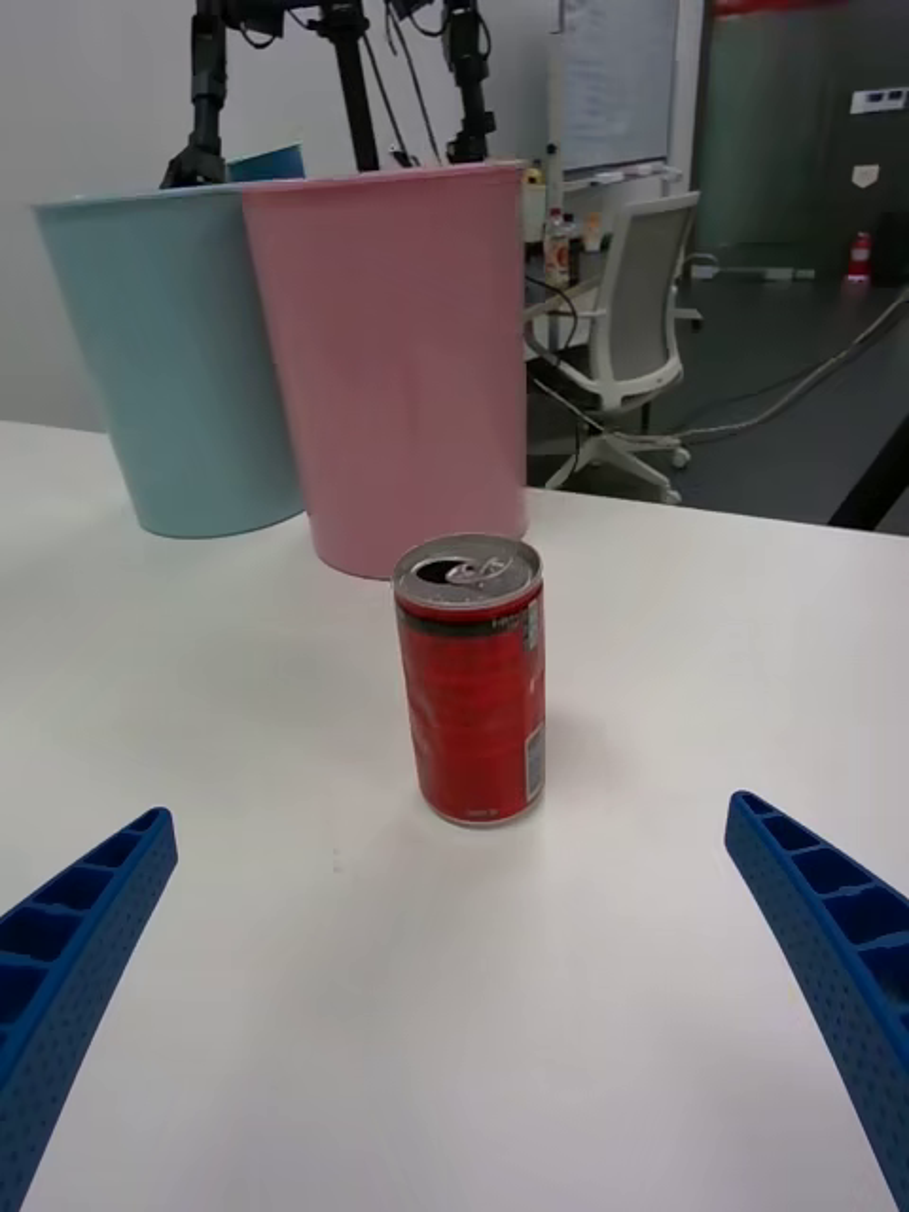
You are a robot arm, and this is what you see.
<question>Would the can located at (472, 678) make it through a 2 centimetres-wide passage?
[1] Yes
[2] No</question>
<answer>[2]</answer>
<question>How long is the can located at (472, 678) at its longest point?
[1] 11.0 centimetres
[2] 5.4 centimetres</question>
<answer>[1]</answer>
<question>From where this photo was taken, how far away is the can located at (472, 678)?
[1] 7.7 centimetres
[2] 13.9 centimetres
[3] 25.0 centimetres
[4] 44.9 centimetres</question>
<answer>[3]</answer>
